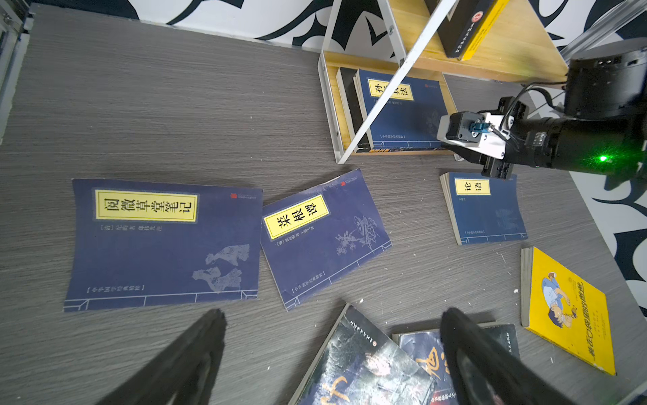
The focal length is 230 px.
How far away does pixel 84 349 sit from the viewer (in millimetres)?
225

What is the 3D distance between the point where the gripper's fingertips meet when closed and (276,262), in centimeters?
22.0

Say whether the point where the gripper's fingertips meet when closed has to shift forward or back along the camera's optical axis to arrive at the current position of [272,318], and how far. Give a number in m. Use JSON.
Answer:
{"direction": "forward", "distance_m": 0.191}

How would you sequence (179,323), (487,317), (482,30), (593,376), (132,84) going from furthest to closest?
(593,376) → (487,317) → (132,84) → (179,323) → (482,30)

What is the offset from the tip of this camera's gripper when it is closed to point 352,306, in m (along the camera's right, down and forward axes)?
(0.029, 0.088, 0.204)

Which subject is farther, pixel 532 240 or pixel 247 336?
pixel 532 240

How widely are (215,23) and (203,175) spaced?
11.28 inches

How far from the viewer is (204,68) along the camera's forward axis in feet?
1.212

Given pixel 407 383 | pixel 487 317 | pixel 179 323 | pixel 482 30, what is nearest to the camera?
pixel 482 30

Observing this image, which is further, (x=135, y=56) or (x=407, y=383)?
(x=135, y=56)

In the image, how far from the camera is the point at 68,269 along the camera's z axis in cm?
24.0

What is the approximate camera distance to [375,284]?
0.343m

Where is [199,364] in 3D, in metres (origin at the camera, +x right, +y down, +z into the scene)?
(-0.047, 0.057, 0.081)

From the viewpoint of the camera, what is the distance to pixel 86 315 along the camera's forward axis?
0.233 m

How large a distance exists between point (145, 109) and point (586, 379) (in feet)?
2.762

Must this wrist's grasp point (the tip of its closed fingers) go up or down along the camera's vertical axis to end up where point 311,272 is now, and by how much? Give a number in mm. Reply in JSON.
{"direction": "down", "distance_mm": 49}

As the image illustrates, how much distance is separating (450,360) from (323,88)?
1.399 feet

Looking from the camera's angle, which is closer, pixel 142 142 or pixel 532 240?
pixel 142 142

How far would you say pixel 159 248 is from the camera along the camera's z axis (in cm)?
25.9

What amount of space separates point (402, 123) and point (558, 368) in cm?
48.7

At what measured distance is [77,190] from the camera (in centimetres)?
22.7

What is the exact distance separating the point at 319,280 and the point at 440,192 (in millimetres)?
292

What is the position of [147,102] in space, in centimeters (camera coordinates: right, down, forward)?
(-26.3, -12.2, 32.2)

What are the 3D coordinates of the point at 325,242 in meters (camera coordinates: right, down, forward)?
(-0.009, 0.066, 0.329)

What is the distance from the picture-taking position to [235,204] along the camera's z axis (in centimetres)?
29.1

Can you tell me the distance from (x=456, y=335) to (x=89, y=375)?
334mm

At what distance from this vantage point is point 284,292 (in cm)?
29.1
